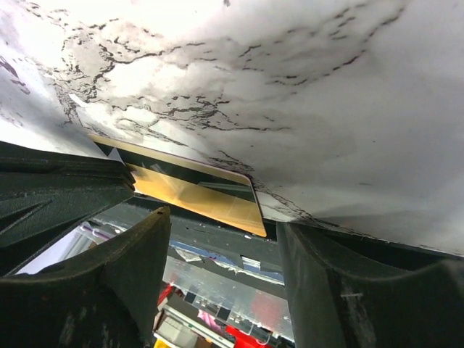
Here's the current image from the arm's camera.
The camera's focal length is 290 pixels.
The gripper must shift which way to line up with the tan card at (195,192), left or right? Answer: Left.
